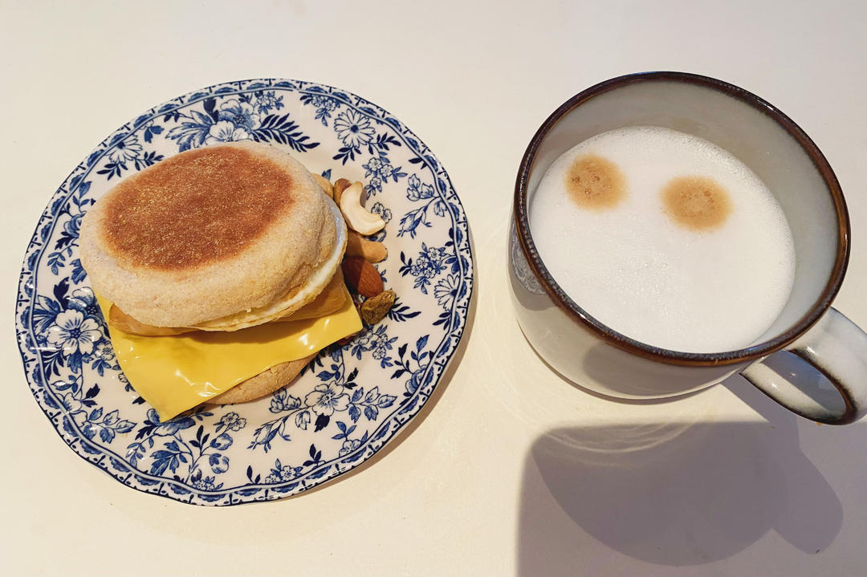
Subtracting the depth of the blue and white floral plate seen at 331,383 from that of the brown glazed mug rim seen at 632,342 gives -3.1 inches.
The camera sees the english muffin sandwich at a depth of 8.3 inches.
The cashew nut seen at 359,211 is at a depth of 10.1 inches.
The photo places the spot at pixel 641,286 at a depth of 7.6 inches.
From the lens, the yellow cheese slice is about 9.4 inches away.
